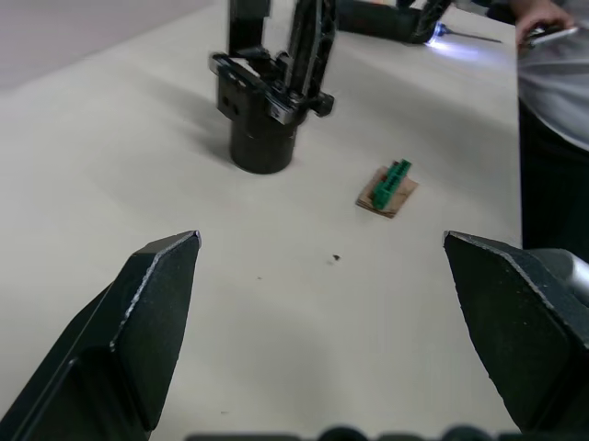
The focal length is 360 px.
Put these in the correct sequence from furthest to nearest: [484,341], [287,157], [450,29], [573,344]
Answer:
[450,29]
[287,157]
[484,341]
[573,344]

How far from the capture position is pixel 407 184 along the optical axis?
0.865 feet

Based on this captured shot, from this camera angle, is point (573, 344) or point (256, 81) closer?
point (573, 344)

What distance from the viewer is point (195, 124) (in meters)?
0.280

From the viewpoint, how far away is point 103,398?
0.060m

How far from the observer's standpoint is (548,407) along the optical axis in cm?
6.2

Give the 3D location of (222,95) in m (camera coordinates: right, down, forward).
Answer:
(-0.046, -0.079, 0.233)

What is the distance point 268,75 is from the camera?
22.3 centimetres

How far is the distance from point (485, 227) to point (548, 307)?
0.208 meters

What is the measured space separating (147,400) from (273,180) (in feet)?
0.641

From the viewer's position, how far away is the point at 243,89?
8.32 inches

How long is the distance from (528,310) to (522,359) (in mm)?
10

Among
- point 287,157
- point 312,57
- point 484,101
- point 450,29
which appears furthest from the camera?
point 450,29

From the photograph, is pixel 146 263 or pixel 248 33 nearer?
pixel 146 263

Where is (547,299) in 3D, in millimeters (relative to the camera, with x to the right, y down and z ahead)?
(46, 15, 64)

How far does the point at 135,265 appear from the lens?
0.238 feet

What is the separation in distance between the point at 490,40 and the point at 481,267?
632 mm

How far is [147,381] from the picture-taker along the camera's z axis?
2.65 inches

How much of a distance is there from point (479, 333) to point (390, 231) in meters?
0.154

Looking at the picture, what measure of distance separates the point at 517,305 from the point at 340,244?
152 mm

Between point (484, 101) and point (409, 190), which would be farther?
point (484, 101)

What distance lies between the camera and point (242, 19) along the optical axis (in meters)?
0.215

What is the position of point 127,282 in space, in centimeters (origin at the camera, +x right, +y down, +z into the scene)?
(-3.2, 1.2, 6.8)
